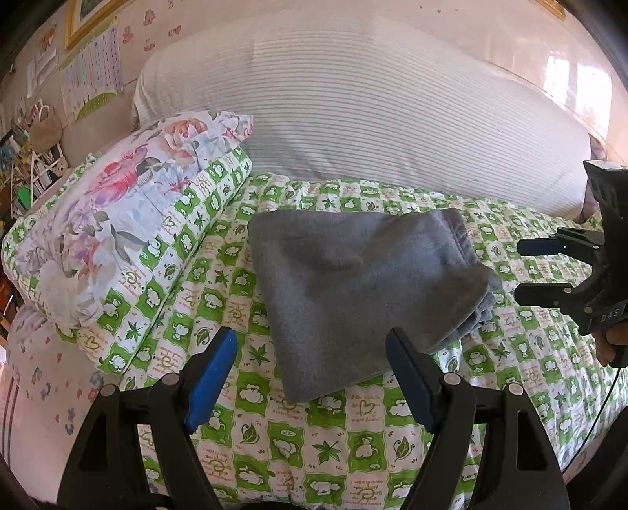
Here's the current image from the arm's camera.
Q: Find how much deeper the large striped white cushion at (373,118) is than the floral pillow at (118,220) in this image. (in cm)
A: About 24.2 centimeters
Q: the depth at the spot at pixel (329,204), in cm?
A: About 40.9 centimeters
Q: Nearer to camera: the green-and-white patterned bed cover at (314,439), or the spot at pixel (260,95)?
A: The green-and-white patterned bed cover at (314,439)
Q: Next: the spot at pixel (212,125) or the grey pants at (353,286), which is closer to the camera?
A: The grey pants at (353,286)
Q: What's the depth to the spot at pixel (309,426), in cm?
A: About 19.3 centimeters
